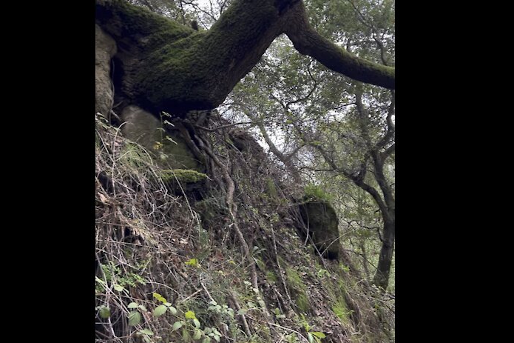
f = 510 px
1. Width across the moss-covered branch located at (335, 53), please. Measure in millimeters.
Approximately 151 mm.
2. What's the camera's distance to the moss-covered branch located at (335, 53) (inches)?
129.7 in from the camera.
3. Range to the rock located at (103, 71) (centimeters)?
Somewhere near 250.8 cm.
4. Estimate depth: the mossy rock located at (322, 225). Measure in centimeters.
About 345.0 cm.
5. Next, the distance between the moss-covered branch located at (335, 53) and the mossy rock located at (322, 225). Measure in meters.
Roughly 1.147 m.
